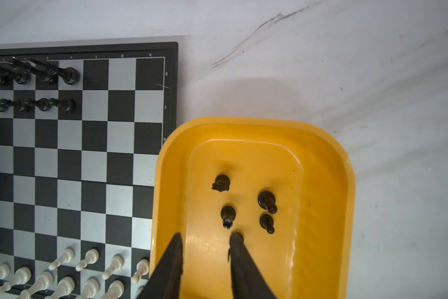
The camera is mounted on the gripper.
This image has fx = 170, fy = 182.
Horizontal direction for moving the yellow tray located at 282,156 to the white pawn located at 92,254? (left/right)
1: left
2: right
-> 1: left
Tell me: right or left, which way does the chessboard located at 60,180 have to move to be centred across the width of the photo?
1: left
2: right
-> 2: right
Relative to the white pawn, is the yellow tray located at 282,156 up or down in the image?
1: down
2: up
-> 2: up
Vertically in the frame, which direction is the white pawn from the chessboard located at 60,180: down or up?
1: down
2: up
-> 1: down
